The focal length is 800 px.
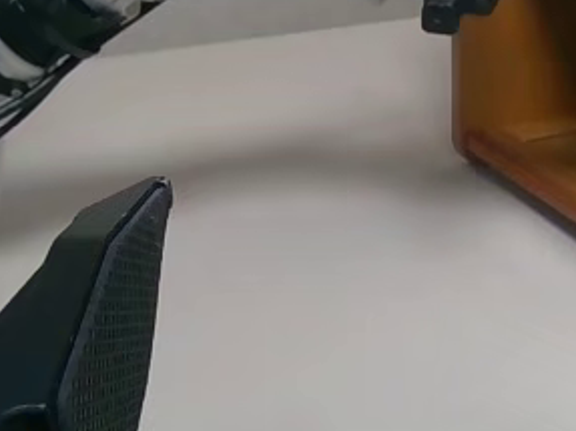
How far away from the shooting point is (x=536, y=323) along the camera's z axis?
0.306 metres

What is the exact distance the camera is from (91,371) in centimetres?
7.7

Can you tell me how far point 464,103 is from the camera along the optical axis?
16.51 inches

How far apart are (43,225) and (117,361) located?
1.143ft

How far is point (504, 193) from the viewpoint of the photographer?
0.415 m

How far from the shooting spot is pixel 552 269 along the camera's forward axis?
34.1 cm

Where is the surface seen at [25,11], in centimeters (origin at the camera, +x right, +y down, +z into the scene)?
(-11.0, -8.6, 33.3)

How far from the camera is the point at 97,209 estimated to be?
0.098 meters

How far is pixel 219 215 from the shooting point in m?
0.417

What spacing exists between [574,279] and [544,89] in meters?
0.135

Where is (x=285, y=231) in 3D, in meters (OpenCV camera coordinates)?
(-0.001, 0.007, 0.393)

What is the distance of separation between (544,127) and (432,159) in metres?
0.067

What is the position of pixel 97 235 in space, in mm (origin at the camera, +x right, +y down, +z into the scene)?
(-21, 2, 90)

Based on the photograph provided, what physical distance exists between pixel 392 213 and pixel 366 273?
5.9cm

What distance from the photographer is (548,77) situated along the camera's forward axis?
424mm

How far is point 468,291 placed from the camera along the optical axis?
33.1 centimetres
